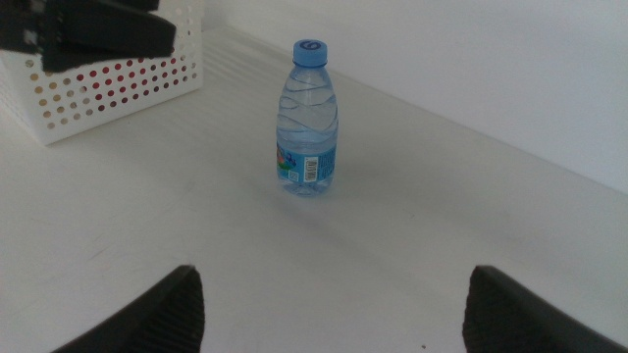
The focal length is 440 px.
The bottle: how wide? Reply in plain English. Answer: The breadth of the bottle is about 6.2 centimetres.
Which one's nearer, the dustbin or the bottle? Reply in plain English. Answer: In this photo, of the dustbin and the bottle, the one closer to the camera is the bottle.
